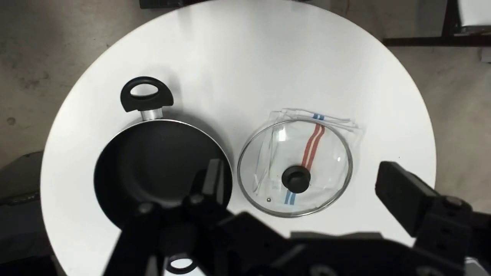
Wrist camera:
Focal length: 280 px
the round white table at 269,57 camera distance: 0.56 m
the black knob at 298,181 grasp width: 0.06 m
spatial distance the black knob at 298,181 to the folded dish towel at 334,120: 0.16 m
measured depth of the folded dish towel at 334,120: 0.61 m
